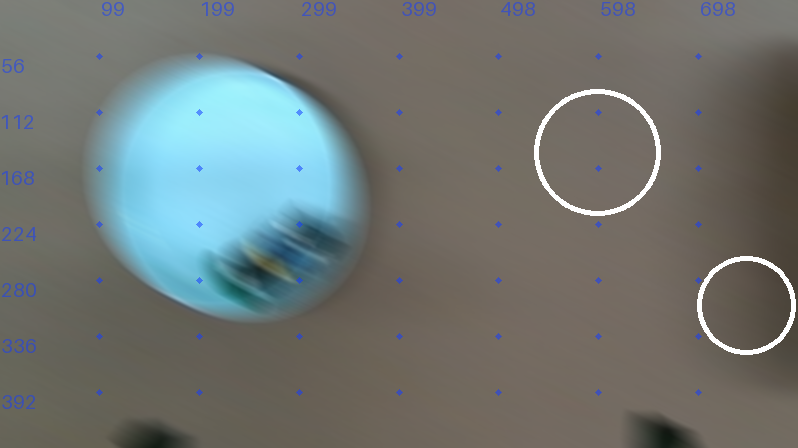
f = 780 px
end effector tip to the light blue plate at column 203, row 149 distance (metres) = 0.45
